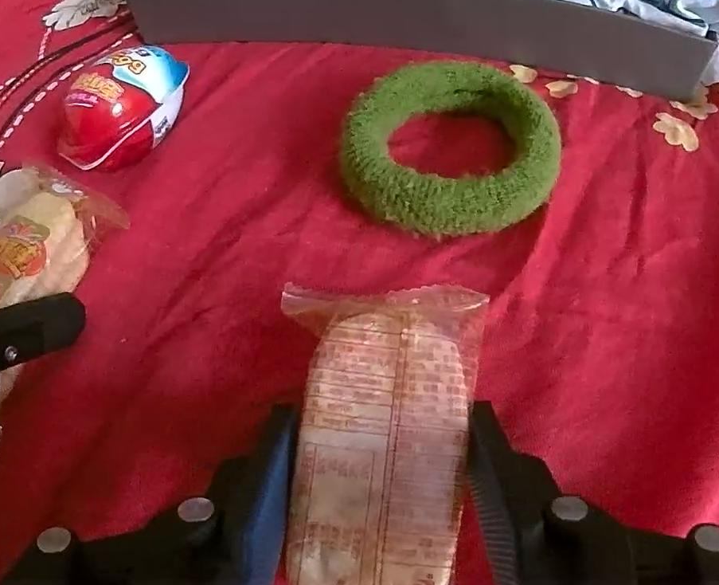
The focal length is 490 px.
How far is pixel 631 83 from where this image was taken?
0.186 metres

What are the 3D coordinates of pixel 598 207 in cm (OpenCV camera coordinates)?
(8.2, -2.9, 15.3)

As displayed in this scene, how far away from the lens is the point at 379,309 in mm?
119

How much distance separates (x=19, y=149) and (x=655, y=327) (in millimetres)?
284

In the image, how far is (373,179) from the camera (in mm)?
147

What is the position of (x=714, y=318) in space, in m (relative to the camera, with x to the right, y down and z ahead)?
(0.111, 0.008, 0.124)

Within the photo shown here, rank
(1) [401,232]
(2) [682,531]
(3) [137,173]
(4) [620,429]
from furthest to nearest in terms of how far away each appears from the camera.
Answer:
1. (3) [137,173]
2. (1) [401,232]
3. (4) [620,429]
4. (2) [682,531]

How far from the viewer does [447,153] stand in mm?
169

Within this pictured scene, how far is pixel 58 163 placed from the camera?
0.192 metres

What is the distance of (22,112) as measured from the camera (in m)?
0.210

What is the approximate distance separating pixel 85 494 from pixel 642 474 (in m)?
0.157

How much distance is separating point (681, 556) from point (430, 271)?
10.6 centimetres

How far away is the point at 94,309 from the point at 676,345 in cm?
19.0

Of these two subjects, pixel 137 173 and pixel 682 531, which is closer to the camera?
pixel 682 531

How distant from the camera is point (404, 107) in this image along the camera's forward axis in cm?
16.4

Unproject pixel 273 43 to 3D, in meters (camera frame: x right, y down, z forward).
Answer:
(-0.044, -0.124, 0.220)

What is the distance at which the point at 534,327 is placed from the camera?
135 millimetres

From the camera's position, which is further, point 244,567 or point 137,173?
point 137,173

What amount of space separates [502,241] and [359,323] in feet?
0.196

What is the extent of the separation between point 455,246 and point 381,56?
11.1 centimetres

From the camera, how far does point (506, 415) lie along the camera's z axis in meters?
0.125

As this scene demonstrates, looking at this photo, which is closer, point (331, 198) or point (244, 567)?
point (244, 567)

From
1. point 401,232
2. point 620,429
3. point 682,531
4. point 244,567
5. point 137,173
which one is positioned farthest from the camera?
point 137,173
